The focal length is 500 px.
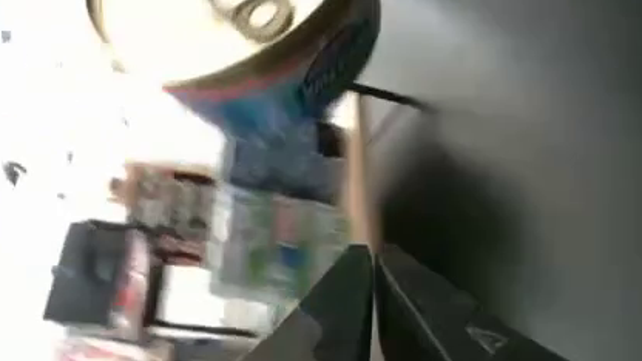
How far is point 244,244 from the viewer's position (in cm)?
34.5

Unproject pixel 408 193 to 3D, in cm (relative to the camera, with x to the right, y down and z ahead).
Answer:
(7.0, 1.1, 40.3)

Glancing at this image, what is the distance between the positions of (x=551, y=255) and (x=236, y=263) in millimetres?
199

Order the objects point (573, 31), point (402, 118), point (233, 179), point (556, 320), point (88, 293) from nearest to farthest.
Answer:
1. point (556, 320)
2. point (573, 31)
3. point (233, 179)
4. point (402, 118)
5. point (88, 293)

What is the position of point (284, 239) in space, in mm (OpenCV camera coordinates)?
(-25, 42, 354)

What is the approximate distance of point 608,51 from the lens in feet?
0.79

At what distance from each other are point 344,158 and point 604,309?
24.1 centimetres

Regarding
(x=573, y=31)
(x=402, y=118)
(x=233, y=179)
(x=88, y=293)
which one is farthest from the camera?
(x=88, y=293)

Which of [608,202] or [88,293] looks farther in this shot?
[88,293]

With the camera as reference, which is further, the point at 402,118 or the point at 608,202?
the point at 402,118

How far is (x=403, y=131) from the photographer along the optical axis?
0.44m

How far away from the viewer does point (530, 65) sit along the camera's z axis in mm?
295

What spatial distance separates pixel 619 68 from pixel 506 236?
0.10m

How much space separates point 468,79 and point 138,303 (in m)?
3.09

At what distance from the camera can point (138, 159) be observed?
223.38 inches

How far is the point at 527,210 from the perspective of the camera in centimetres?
27.2

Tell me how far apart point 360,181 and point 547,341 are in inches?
7.36

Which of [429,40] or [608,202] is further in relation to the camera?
[429,40]

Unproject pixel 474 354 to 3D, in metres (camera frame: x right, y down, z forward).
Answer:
(0.019, 0.021, 0.061)

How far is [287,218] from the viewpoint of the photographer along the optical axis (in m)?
0.36

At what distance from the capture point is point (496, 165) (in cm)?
30.5

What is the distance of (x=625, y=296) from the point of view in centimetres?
20.6

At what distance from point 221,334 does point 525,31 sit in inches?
126.82
